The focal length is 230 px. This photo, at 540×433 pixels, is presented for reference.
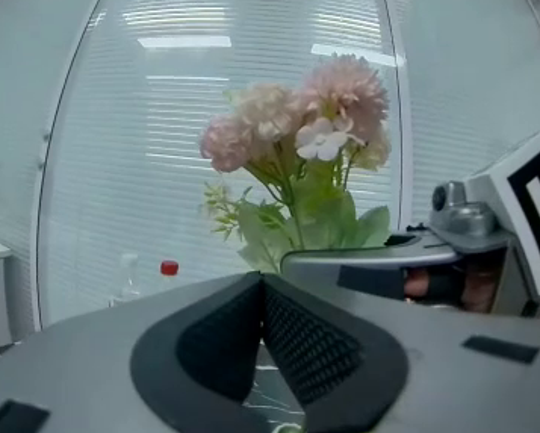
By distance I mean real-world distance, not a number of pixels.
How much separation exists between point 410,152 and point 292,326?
653mm

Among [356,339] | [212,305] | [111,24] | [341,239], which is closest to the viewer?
[356,339]

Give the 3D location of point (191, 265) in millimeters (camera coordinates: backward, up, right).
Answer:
(-599, -136, -206)

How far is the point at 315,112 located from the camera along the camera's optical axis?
12.3 cm

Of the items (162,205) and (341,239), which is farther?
(162,205)

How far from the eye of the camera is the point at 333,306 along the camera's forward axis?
8.1cm

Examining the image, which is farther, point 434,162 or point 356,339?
point 434,162

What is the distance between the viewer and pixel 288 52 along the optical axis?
0.548 meters

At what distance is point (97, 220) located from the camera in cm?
58.1

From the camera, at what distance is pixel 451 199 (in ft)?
0.440

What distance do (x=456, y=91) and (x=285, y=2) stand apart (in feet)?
2.134

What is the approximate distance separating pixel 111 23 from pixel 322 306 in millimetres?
1007

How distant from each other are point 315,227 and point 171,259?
537 millimetres

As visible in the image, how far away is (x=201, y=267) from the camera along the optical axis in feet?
1.967

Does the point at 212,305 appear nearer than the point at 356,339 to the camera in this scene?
No

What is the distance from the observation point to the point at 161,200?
1.909 ft

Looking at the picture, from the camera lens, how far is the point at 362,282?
0.123m

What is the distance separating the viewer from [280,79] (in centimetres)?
55.7

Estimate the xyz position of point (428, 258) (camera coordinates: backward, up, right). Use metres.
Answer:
(-0.113, -0.026, 0.085)

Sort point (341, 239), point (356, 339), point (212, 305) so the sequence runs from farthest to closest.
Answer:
point (341, 239) > point (212, 305) > point (356, 339)

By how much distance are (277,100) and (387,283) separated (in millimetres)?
119

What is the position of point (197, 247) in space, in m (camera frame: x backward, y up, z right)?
(-0.595, -0.086, -0.189)

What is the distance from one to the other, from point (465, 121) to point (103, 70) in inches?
47.70
